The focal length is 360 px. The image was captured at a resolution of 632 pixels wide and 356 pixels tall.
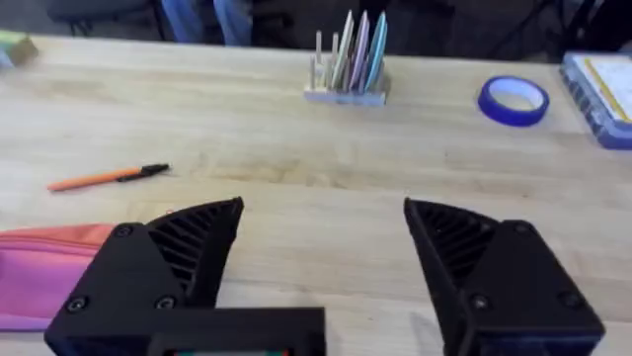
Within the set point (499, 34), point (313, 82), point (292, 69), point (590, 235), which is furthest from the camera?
point (499, 34)

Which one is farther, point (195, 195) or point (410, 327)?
point (195, 195)

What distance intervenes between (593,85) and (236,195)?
0.542 m

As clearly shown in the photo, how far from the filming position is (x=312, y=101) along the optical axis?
0.569 m

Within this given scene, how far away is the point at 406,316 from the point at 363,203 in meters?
0.139

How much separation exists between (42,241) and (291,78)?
415 millimetres

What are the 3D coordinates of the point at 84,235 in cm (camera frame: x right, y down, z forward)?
(-21.5, 5.7, 32.9)

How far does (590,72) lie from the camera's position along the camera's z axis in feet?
1.824

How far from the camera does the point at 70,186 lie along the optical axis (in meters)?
0.454

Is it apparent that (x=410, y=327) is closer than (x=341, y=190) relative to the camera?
Yes

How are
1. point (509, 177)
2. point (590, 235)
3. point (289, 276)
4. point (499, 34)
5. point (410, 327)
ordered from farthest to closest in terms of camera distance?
1. point (499, 34)
2. point (509, 177)
3. point (590, 235)
4. point (289, 276)
5. point (410, 327)

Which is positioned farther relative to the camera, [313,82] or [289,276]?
[313,82]

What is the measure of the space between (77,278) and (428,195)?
1.237 feet

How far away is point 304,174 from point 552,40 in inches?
100.22

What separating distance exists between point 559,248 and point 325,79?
39.7 cm

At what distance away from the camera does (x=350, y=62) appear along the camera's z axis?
0.516m

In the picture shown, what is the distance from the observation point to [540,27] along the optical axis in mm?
2439

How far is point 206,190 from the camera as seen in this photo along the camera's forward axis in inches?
17.93

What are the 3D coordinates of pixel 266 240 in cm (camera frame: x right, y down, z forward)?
(-6.2, 7.7, 41.1)

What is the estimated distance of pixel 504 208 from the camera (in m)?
0.440

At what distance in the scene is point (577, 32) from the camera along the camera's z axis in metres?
2.156

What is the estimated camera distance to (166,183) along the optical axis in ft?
1.516

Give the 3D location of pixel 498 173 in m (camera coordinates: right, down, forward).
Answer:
(0.234, 0.001, 0.475)
